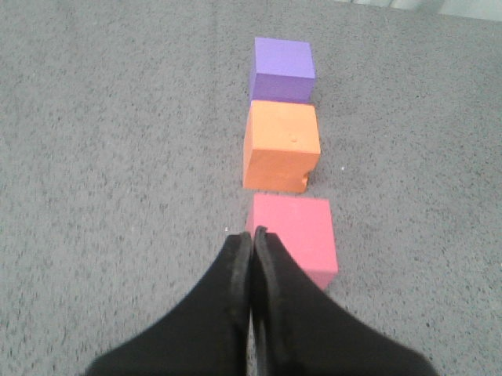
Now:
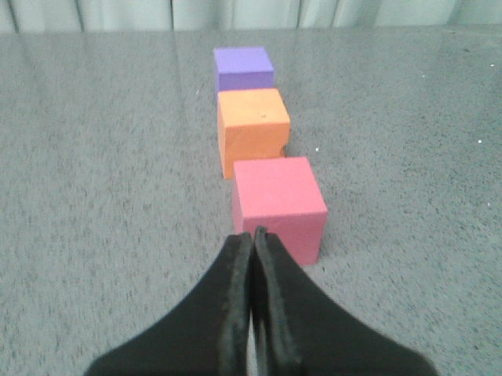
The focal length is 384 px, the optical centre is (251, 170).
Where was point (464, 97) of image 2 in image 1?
out of view
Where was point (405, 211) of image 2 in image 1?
[415, 258]
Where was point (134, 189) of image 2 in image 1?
[153, 183]
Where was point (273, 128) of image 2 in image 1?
[301, 154]
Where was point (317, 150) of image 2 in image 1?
[342, 169]
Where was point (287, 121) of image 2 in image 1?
[317, 150]
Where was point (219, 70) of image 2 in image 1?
[257, 68]
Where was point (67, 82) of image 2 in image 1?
[101, 39]
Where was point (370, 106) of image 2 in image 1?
[409, 122]
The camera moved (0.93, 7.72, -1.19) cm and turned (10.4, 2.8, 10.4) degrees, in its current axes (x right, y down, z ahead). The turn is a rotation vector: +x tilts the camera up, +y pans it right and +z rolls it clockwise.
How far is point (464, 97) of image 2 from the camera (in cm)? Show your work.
Match in image 1: out of view, so can't triangulate
Estimated depth: about 51.0 cm
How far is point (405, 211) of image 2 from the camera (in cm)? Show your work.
Match in image 1: (415, 258)
Lens distortion: small
Corrected for the turn = (415, 258) rotated by (-10.4, -2.8, -10.4) degrees = (421, 301)
Disparity in y = 301 - 211 = 90 px
Pixels from centre = 301 - 170 = 131 px
Depth = (focal length * move down - pixels from centre * move ahead) / disparity = (384 * 7.72 - 131 * (-1.19)) / 90 = (2964.48 - (-155.89)) / 90 = 3120.37 / 90 = 34.7 cm
